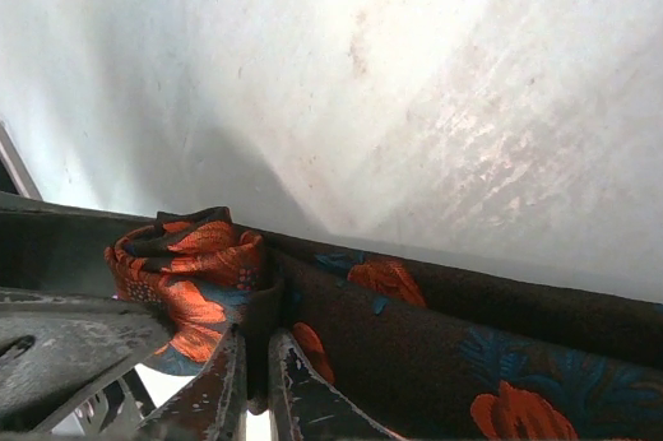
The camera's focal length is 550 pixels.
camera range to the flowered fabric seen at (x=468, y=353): 9.9cm
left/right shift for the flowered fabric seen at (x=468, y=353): 3.8cm to the right
